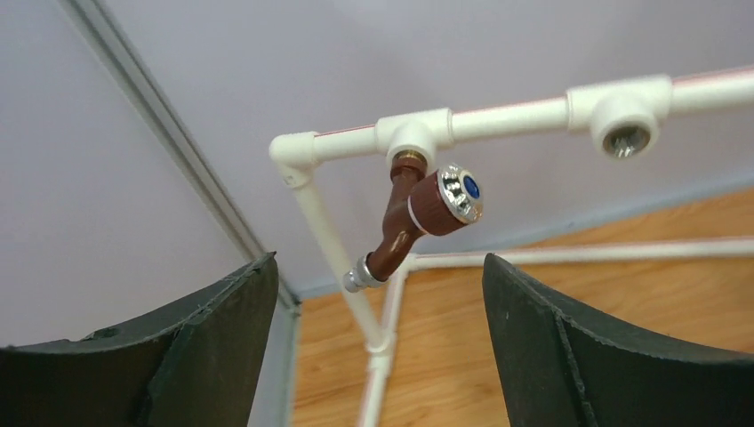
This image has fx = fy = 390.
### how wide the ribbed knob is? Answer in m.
0.041

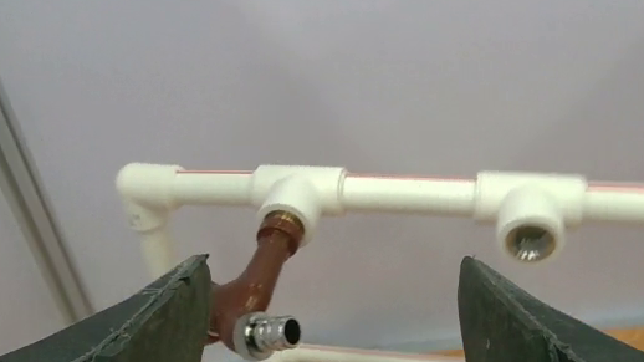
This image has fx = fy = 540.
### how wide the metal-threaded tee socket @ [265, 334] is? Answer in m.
0.020

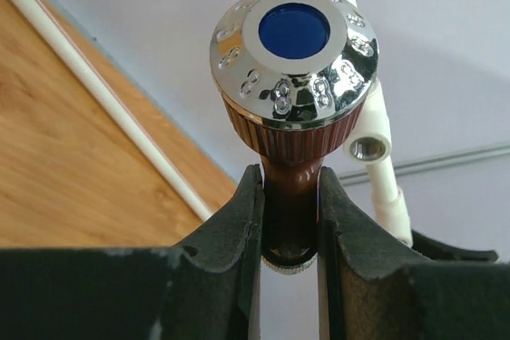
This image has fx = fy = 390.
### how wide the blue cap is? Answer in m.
0.017

